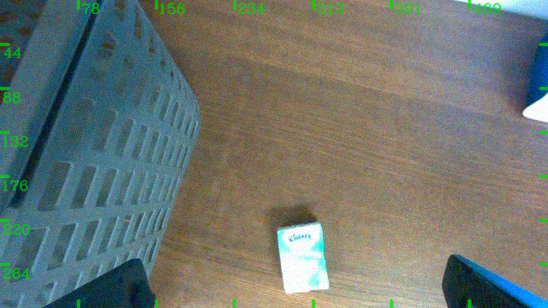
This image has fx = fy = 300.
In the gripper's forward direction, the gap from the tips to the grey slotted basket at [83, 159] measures 9.1 cm.
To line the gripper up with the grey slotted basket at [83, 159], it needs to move 12.7 cm to the left.
